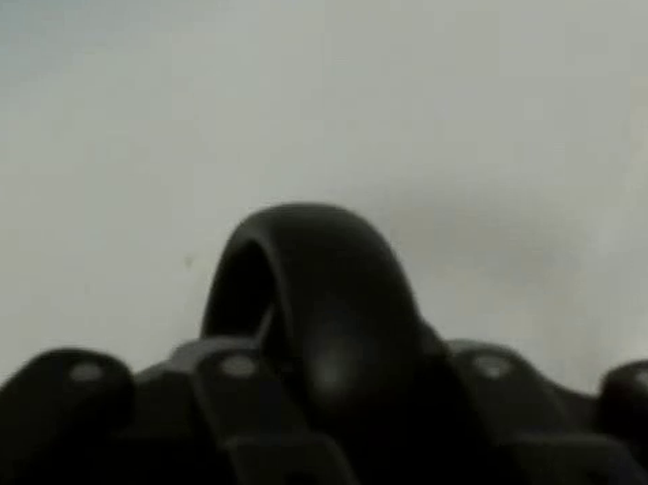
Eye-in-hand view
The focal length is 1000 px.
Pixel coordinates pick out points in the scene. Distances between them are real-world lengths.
what is distance between the point at column 138, row 215 and the point at column 429, row 176
Answer:
Looks like 3.4 inches.
what is distance between the point at column 17, row 37 and the point at column 494, row 233
Answer:
Looks like 6.2 inches.
what is distance between the point at column 399, row 373 and the point at column 311, row 450
Answer:
Looks like 1.2 inches.
i need the depth for the point at column 311, row 450
Answer:
It's about 4.1 inches away.
